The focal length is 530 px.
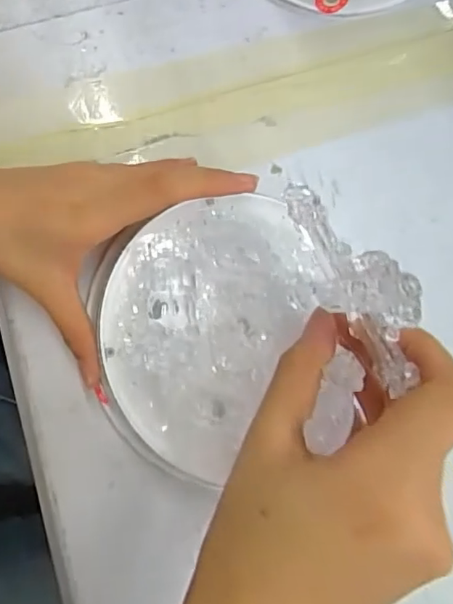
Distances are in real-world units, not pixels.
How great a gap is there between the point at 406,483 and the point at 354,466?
1.4 centimetres

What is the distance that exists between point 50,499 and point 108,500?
0.098ft

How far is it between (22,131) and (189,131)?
104 mm

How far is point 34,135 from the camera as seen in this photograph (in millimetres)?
298

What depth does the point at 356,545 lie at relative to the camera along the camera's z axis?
19.1cm

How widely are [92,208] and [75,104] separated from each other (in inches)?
4.17

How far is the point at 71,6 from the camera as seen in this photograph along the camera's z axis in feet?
0.992

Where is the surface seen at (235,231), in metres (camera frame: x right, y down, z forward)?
(0.003, -0.039, 0.281)

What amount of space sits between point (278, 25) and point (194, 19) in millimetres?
56

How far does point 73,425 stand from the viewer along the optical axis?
0.299m

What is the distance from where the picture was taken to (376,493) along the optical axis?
191 mm

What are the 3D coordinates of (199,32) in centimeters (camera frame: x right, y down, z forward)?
(-1.6, -17.6, 31.6)

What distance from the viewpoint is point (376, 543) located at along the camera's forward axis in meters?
0.191

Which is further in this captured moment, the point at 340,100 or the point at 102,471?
the point at 340,100

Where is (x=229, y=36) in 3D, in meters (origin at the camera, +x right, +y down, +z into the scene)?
(0.004, -0.174, 0.321)

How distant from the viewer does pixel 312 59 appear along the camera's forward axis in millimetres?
330

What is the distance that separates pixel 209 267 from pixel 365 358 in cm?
8.6

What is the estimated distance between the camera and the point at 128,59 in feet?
1.009

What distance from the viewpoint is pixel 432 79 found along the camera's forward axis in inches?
13.49
